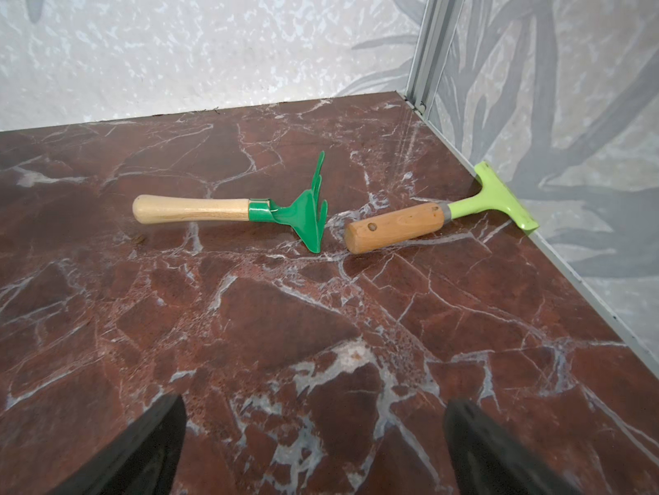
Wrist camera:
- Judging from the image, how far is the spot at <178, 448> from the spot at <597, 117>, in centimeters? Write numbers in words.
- Thirty-six centimetres
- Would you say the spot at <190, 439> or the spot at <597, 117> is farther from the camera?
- The spot at <597, 117>
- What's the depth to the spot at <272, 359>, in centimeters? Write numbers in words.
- Seventeen centimetres
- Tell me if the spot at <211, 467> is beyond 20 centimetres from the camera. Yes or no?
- No
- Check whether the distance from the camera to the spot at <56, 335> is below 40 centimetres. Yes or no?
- Yes
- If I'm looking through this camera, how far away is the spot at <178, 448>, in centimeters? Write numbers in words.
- Eight centimetres
